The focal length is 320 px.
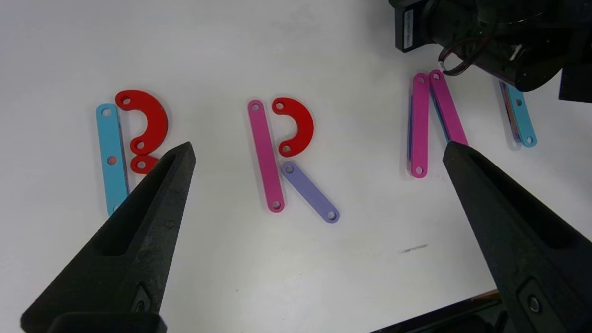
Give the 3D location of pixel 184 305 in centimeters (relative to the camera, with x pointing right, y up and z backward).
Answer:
(-11.6, -14.4, -33.2)

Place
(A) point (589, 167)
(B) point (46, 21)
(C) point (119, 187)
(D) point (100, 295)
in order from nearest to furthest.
(D) point (100, 295) < (C) point (119, 187) < (B) point (46, 21) < (A) point (589, 167)

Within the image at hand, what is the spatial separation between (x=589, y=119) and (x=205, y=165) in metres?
0.518

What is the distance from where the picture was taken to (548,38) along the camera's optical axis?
0.251 metres

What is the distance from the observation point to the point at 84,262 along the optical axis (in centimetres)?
7.4

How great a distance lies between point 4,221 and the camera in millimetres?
318

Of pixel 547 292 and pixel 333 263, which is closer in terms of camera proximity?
pixel 547 292

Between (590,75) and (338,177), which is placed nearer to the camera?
(590,75)

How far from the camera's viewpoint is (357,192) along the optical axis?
0.375 metres

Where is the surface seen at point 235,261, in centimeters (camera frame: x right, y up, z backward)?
(-6.4, -10.2, -34.5)

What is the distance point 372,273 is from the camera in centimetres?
36.6

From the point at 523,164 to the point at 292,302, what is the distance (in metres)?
0.342

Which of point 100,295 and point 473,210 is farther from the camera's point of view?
point 473,210

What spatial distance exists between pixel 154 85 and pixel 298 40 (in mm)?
175

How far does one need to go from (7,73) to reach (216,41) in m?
0.219

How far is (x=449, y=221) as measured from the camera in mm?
388

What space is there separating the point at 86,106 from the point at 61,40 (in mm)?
80

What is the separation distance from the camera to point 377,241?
37.1 cm

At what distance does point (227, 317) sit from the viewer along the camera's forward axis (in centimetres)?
33.7

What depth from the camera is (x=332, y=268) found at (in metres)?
0.360

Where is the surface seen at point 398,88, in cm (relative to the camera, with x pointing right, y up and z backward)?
(12.9, 9.7, -40.1)

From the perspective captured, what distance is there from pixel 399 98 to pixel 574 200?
0.272 metres

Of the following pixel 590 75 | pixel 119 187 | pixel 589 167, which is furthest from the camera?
pixel 589 167
